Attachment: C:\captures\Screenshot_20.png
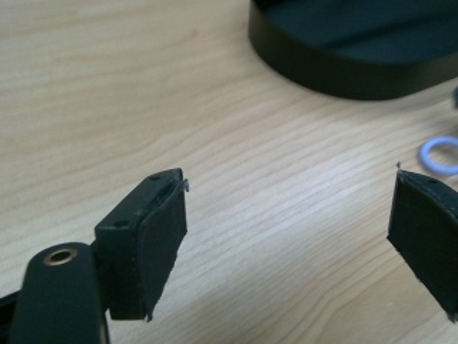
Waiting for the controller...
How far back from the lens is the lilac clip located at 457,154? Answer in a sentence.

Looking through the camera, the lilac clip located at 457,154 is about 17.2 centimeters away.

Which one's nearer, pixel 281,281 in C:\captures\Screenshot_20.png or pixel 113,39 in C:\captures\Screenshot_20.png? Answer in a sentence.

Pixel 281,281 in C:\captures\Screenshot_20.png and pixel 113,39 in C:\captures\Screenshot_20.png differ in depth, and the closer of them is pixel 281,281 in C:\captures\Screenshot_20.png.

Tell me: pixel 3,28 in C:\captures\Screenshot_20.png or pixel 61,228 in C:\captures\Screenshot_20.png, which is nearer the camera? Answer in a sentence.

Out of pixel 3,28 in C:\captures\Screenshot_20.png and pixel 61,228 in C:\captures\Screenshot_20.png, closest to the camera is pixel 61,228 in C:\captures\Screenshot_20.png.

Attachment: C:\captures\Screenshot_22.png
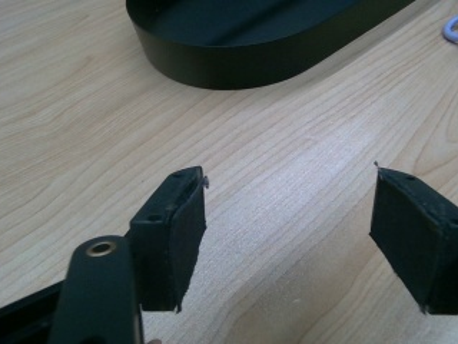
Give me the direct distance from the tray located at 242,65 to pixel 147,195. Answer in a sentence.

The distance separating the tray located at 242,65 and pixel 147,195 is roughly 9.2 centimeters.

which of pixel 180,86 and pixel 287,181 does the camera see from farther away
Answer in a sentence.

In terms of distance to the camera, between pixel 180,86 and pixel 287,181 the larger belongs to pixel 180,86.

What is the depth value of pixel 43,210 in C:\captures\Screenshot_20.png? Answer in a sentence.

Pixel 43,210 in C:\captures\Screenshot_20.png lies at roughly 15.1 centimeters from the camera.

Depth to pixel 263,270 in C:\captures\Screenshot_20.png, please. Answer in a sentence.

From the lens, pixel 263,270 in C:\captures\Screenshot_20.png is about 13.4 centimeters away.

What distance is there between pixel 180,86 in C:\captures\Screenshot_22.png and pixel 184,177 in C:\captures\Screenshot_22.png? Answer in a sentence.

A straight line from pixel 180,86 in C:\captures\Screenshot_22.png to pixel 184,177 in C:\captures\Screenshot_22.png would be 12.7 centimeters long.

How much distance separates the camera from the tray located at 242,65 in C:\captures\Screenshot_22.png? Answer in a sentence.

In camera coordinates, the tray located at 242,65 in C:\captures\Screenshot_22.png has a depth of 18.4 centimeters.

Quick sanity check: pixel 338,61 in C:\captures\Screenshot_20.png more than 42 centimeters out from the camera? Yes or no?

No.

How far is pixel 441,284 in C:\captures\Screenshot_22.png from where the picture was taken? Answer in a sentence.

Looking through the camera, pixel 441,284 in C:\captures\Screenshot_22.png is about 6.6 centimeters away.

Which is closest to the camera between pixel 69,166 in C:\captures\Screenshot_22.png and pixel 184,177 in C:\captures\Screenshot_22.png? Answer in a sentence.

In the comparison between pixel 69,166 in C:\captures\Screenshot_22.png and pixel 184,177 in C:\captures\Screenshot_22.png, the closer to the camera is pixel 184,177 in C:\captures\Screenshot_22.png.

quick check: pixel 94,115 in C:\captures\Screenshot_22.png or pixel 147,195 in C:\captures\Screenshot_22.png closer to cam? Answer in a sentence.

Of pixel 94,115 in C:\captures\Screenshot_22.png and pixel 147,195 in C:\captures\Screenshot_22.png, the lower depth value goes to pixel 147,195 in C:\captures\Screenshot_22.png.

